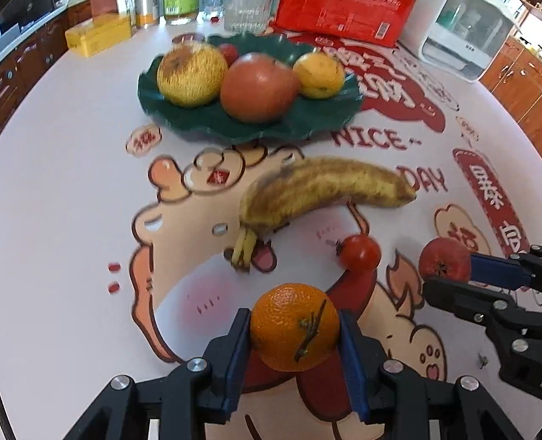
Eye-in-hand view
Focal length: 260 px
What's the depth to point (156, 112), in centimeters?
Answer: About 19.9 centimeters from the camera.
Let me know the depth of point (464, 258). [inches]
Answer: 4.7 inches from the camera.
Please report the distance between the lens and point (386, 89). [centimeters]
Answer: Close to 32.9 centimeters.
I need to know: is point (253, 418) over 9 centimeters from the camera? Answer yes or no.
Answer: yes
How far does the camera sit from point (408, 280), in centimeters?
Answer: Looks like 17.7 centimeters.
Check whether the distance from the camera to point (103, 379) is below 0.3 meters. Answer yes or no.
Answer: yes
